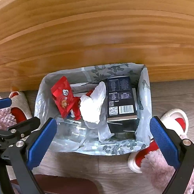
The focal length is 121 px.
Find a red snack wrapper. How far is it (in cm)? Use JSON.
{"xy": [62, 97], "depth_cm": 26.6}
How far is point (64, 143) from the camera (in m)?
0.24
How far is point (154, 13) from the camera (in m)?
0.15
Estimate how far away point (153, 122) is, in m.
0.11
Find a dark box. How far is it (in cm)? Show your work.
Pixel: (121, 97)
Edge pixels: (107, 99), (134, 96)
Size in pixels = √((134 - 107)² + (99 - 96)²) = 27 px
True size ≈ 5.7 cm
Distance from the camera = focal length × true size / size in pixels = 121 × 5.7 / 27 = 25.5 cm
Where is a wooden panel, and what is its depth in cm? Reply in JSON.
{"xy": [104, 28], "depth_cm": 18.1}
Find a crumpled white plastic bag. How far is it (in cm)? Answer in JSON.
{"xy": [93, 105], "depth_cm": 27.4}
